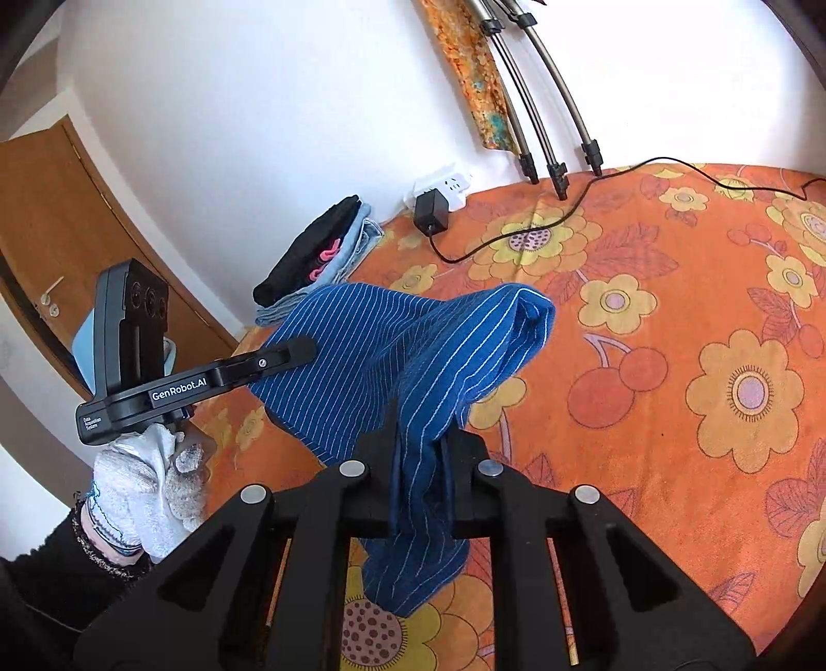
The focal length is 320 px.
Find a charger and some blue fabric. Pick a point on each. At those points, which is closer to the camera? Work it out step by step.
Charger: pixel (431, 210), depth ≈ 44.0 cm
Blue fabric: pixel (362, 236), depth ≈ 58.2 cm
Comparison: 44.0 < 58.2
Answer: charger
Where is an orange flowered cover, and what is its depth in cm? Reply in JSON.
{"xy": [675, 390], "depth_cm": 15.1}
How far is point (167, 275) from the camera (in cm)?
135.6
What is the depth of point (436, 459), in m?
0.095
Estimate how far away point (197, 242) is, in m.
1.172
